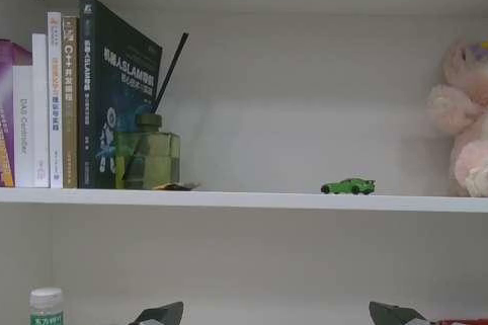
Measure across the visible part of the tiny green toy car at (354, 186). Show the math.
Real span ~ 7.9 cm
Endpoints: (322, 185), (375, 187)
Apparent span = sqrt((375 - 322)**2 + (187 - 185)**2) = 53 px
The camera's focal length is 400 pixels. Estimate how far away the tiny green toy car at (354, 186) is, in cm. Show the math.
Distance from the camera = focal length * real span / apparent span = 400 * 7.9 / 53 = 59.6 cm
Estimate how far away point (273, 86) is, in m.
0.73
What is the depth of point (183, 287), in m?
0.75
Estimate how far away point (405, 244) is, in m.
0.75
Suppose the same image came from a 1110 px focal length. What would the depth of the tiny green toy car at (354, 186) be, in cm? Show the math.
Distance from the camera = focal length * real span / apparent span = 1110 * 7.9 / 53 = 165.5 cm
